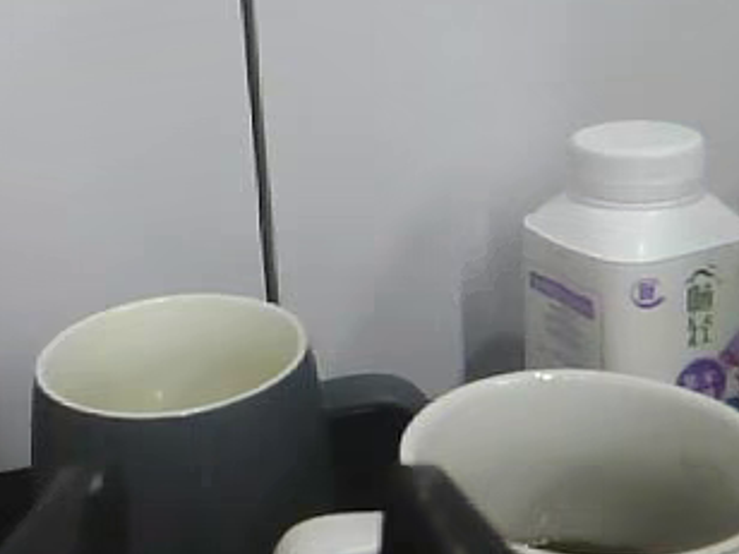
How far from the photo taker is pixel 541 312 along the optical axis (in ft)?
1.307

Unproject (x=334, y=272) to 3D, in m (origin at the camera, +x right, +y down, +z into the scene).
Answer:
(-0.013, -0.002, 0.448)

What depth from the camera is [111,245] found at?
1.378 ft

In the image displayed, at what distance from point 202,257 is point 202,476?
0.143 m

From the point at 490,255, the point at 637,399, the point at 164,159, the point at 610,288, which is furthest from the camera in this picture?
the point at 490,255

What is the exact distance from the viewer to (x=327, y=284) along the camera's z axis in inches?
17.66

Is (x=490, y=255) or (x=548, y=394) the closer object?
(x=548, y=394)

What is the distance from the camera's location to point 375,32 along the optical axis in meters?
0.425

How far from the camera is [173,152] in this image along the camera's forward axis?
0.416m

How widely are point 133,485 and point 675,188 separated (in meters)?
0.185

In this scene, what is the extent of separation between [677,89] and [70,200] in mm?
234

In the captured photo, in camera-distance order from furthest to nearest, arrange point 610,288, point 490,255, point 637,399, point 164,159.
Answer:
point 490,255 > point 164,159 > point 610,288 > point 637,399

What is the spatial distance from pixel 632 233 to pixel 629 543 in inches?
4.86

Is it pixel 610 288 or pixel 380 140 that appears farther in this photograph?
pixel 380 140

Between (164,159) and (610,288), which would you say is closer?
(610,288)

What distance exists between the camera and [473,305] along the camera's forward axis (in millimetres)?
469

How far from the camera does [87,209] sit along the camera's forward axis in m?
0.413

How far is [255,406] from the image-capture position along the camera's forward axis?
306 millimetres

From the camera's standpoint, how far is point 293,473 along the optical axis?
1.042 feet

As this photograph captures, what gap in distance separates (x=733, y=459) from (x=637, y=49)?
0.242 m

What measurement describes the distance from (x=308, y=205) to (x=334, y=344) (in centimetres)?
5.7

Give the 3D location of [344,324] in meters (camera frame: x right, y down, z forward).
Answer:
(-0.010, 0.018, 0.456)

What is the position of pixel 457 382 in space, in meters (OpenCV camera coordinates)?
(0.034, 0.042, 0.476)
